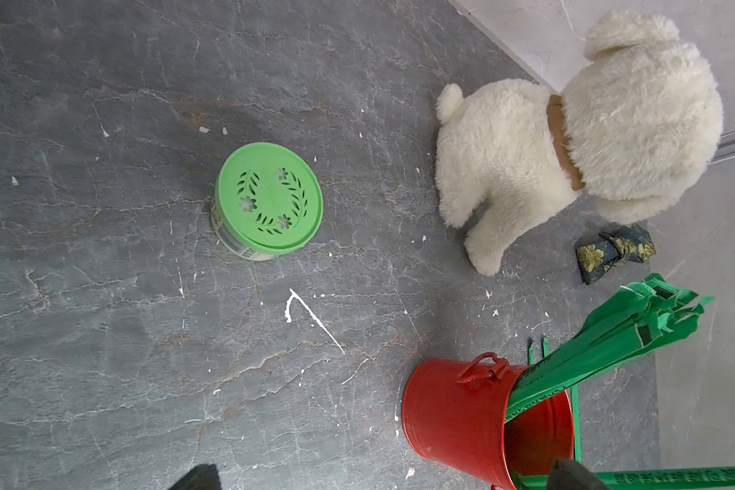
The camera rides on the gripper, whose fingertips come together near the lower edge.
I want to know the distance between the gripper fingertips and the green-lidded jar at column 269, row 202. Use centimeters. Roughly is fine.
18 cm.
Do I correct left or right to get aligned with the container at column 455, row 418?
Right.
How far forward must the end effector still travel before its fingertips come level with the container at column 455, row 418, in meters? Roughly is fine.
0.14 m.
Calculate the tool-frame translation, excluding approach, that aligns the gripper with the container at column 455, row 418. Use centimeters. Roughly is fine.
Right by 5 cm; down by 12 cm.
